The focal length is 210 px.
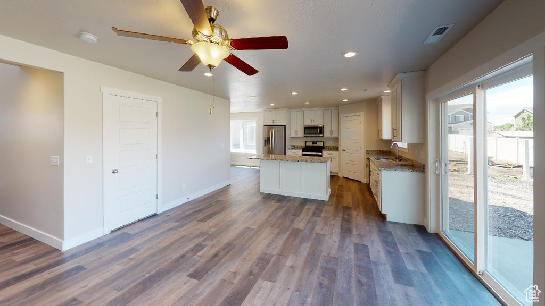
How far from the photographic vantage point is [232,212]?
12.6ft

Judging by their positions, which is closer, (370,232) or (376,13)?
(376,13)

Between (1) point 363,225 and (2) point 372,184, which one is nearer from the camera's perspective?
(1) point 363,225

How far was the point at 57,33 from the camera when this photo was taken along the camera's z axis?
2027 mm

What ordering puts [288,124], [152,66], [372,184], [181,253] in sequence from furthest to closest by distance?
[288,124] → [372,184] → [152,66] → [181,253]

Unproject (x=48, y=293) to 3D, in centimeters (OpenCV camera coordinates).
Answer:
(-204, 128, 188)

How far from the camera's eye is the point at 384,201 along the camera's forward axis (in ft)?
11.3

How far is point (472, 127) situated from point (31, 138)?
5.53m

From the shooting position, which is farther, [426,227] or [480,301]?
[426,227]

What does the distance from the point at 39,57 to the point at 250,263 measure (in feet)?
10.9

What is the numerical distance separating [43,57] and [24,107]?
1.19 meters

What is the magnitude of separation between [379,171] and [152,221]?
3.97 metres

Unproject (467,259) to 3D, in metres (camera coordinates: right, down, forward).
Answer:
(2.11, 1.16, 2.24)

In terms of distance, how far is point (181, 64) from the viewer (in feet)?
9.58

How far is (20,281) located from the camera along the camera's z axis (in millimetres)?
2027

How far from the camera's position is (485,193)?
204 cm

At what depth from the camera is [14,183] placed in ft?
10.3

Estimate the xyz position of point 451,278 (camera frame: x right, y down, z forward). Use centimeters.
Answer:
(177, 124, 204)

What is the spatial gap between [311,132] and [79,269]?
6.52 metres

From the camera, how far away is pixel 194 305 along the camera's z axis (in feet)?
5.66

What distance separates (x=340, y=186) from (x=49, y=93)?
594 centimetres

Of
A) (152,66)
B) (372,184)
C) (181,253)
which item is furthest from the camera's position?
(372,184)

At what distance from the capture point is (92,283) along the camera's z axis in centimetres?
201
